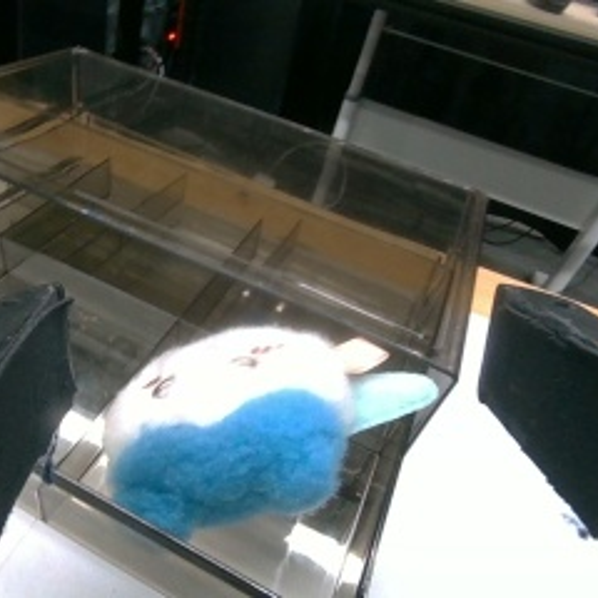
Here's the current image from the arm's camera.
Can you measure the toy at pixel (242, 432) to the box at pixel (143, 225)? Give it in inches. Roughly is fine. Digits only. 3
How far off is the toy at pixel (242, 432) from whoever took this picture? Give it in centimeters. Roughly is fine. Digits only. 12
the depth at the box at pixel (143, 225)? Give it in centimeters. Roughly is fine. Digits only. 18
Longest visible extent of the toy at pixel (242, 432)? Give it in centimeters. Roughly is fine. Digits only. 9
